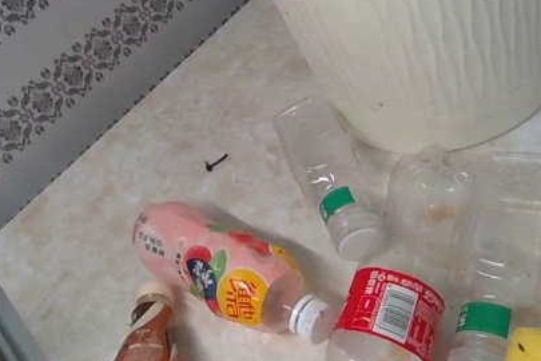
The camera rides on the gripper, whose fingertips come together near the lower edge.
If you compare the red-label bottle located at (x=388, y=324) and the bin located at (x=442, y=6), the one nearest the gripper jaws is the red-label bottle.
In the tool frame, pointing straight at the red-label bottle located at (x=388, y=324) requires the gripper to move down.
